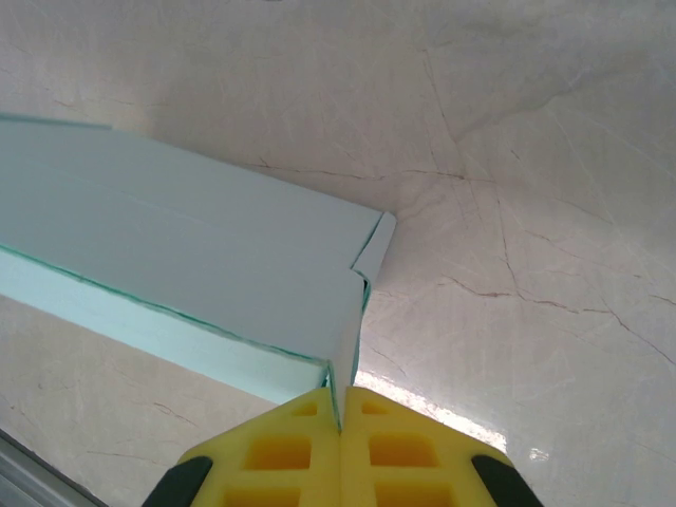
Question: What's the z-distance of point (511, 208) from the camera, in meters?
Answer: 0.177m

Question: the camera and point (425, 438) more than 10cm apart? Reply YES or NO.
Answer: NO

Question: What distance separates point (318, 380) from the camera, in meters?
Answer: 0.091m

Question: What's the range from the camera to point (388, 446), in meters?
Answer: 0.071m

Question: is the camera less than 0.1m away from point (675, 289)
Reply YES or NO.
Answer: NO

